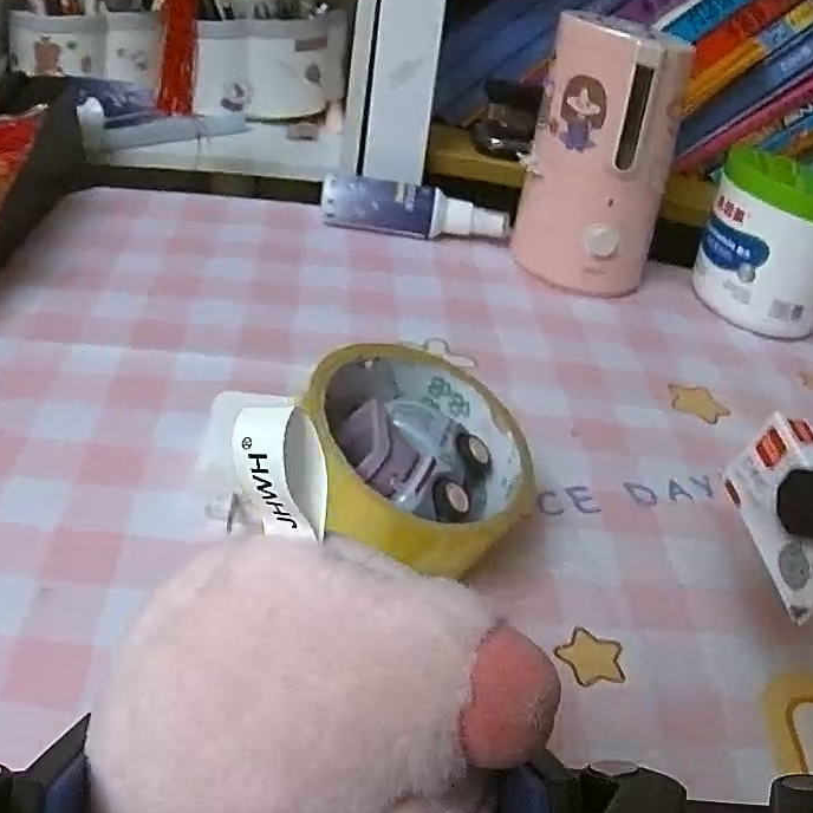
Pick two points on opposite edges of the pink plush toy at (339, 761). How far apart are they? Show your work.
Actual size ≈ 5.6 cm
Edge pixels: (88, 741), (485, 773)
Size in pixels = √((485 - 88)² + (773 - 741)²) = 398 px
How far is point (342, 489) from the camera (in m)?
0.26
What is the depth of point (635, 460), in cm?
38.3
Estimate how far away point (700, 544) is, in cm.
34.2
